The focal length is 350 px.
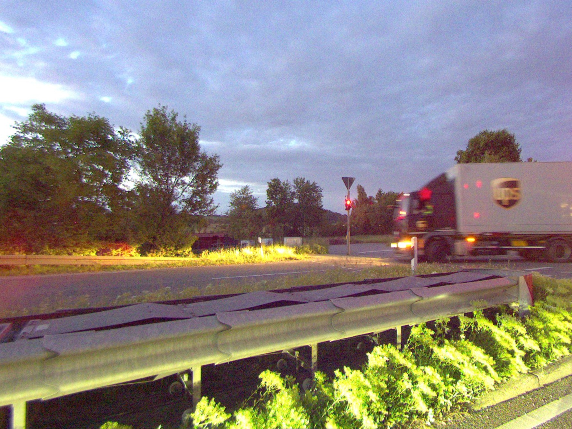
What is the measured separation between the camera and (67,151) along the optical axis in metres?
15.0

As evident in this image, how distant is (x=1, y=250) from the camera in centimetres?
1445

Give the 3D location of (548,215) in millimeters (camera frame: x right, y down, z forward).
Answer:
(10648, 46, 13748)

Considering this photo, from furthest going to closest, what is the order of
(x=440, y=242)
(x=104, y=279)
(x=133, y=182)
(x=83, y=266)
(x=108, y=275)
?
(x=133, y=182) > (x=440, y=242) > (x=83, y=266) > (x=108, y=275) > (x=104, y=279)

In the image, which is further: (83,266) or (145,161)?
(145,161)

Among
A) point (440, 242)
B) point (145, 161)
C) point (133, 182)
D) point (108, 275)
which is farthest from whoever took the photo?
point (133, 182)

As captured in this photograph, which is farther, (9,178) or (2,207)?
(9,178)

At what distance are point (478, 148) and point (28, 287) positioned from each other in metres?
41.0

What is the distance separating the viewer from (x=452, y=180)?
47.9ft

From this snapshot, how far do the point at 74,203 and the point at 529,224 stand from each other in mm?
19682

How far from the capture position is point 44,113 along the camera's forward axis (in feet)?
49.1

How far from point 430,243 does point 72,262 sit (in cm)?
1366

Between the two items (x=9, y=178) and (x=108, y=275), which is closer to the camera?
(x=108, y=275)

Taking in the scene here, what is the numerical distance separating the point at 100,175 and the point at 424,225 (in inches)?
539

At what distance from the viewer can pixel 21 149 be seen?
1612cm

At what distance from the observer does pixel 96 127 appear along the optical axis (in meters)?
14.4

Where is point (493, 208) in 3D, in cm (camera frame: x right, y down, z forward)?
(855, -22, 1409)

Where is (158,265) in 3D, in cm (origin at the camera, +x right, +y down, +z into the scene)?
(-491, 189, 1390)

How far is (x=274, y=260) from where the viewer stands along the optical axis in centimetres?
1576

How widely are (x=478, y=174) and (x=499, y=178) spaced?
869 mm

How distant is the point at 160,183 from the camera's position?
15.8 m

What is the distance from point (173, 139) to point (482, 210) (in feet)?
44.2

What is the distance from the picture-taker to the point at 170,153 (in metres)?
16.6
